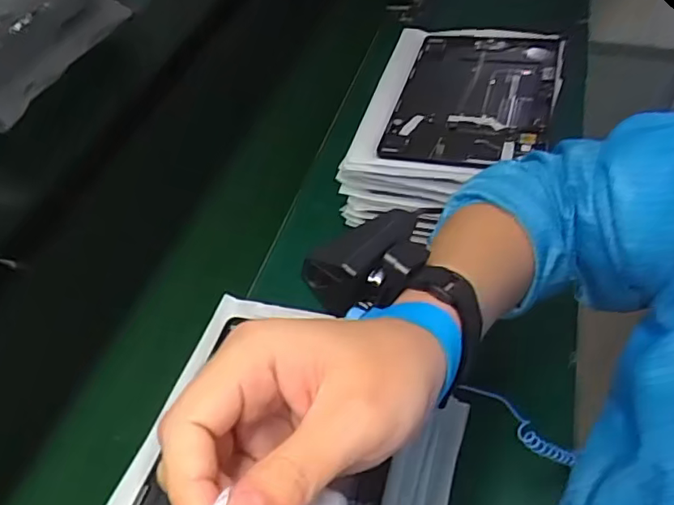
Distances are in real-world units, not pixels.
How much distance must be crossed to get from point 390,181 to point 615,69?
962 mm

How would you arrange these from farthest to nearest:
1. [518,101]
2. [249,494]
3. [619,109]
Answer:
[619,109], [518,101], [249,494]

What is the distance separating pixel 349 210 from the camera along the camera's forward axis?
67.9 centimetres

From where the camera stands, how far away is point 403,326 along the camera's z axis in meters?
0.250

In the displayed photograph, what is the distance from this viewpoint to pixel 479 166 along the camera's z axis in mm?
586

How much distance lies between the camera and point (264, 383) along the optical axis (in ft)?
0.671

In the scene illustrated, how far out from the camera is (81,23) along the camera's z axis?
111.5 centimetres

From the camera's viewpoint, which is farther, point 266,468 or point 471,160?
point 471,160

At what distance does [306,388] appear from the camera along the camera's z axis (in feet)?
0.686

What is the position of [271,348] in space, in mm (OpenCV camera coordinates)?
(-23, 34, 208)

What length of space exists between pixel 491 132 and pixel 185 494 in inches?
21.17

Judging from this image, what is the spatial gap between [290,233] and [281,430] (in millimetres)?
495

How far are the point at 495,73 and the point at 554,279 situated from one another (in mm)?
402

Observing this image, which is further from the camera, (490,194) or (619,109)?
(619,109)

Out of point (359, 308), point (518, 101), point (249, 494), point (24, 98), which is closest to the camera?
point (249, 494)

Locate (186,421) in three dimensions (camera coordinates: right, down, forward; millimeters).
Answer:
(-49, 55, 189)

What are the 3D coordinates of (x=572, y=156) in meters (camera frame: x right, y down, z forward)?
(0.160, -0.065, 0.397)

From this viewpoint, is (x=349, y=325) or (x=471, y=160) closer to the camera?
(x=349, y=325)

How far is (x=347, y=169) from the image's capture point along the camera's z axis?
0.635 meters

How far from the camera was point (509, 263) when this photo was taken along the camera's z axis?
1.177ft

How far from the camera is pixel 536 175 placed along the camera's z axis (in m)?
0.402

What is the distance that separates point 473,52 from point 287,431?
0.651 m
